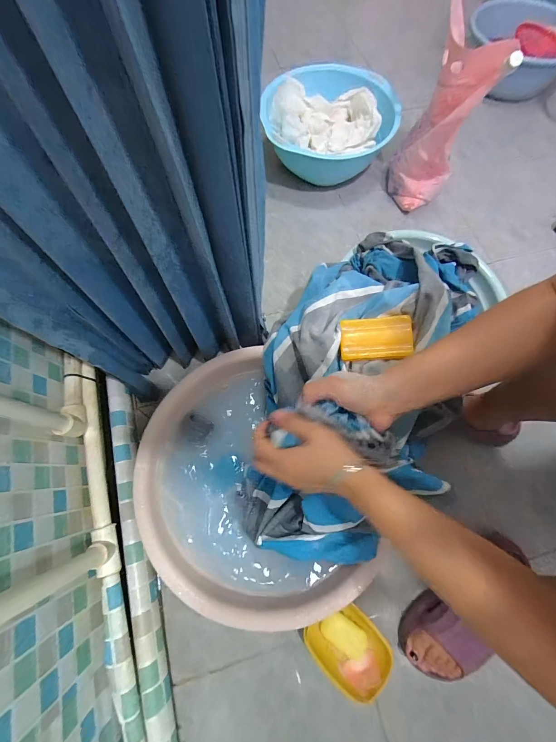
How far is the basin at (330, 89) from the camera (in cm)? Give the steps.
Edge pixels: (260, 117), (401, 117)
Real span ≈ 37.1 cm
Span in the image = 401 - 260 = 141 px
Focal length ≈ 300 px
Distance from the camera = focal length · real span / span in the image = 300 · 37.1 / 141 = 78.9 cm
